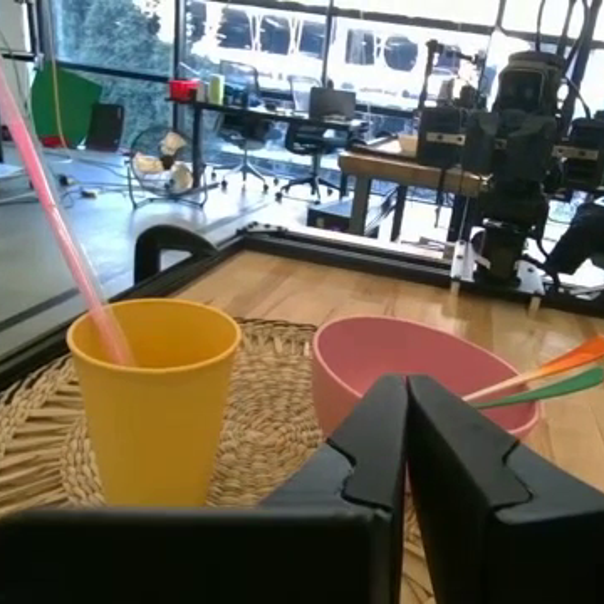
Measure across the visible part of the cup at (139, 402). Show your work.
Real size ≈ 6.7 cm
Edges: (84, 402), (225, 402)
Size in pixels = 225 - 84 = 141 px
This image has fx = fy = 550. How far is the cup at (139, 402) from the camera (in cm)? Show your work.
Depth = focal length × real size / size in pixels = 550 × 6.7 / 141 = 26.1 cm
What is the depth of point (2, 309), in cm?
236.0
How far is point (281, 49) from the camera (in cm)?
447.6
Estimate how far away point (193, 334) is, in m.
0.303
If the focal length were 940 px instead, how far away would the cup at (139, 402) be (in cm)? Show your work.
Depth = focal length × real size / size in pixels = 940 × 6.7 / 141 = 44.7 cm
